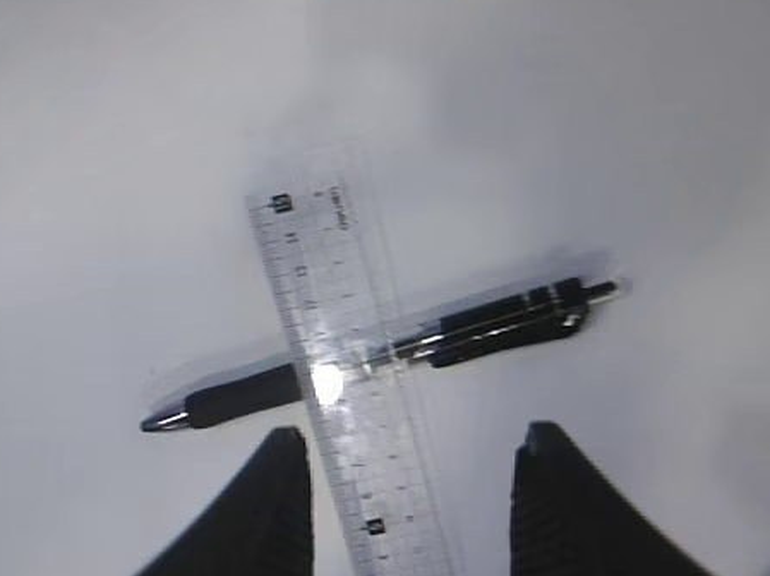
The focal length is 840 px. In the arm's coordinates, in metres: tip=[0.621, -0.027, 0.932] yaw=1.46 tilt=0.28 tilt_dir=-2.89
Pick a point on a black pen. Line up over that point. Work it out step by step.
Black pen: at (547, 312)
Where the gripper would land: (445, 284)
Gap right in the picture ≈ 0.030 m
Gap up in the picture ≈ -0.007 m
Picture right, in the arm's axes = (cos(yaw), sin(yaw)) = (cos(1.46), sin(1.46)) = (0.111, 0.994)
Picture up, in the arm's axes = (-sin(yaw), cos(yaw)) = (-0.994, 0.111)
Move = gap right * picture right + gap up * picture up = 0.030 * (0.111, 0.994) + (-0.007) * (-0.994, 0.111) = (0.010, 0.029) m
Target = tip + move = (0.621, -0.027) + (0.010, 0.029) = (0.631, 0.002) m
Distance to move = sqrt(0.010^2 + 0.029^2) = 0.031 m
Lined up to begin with (within 0.02 m)? 0.031 >= 0.02, so no
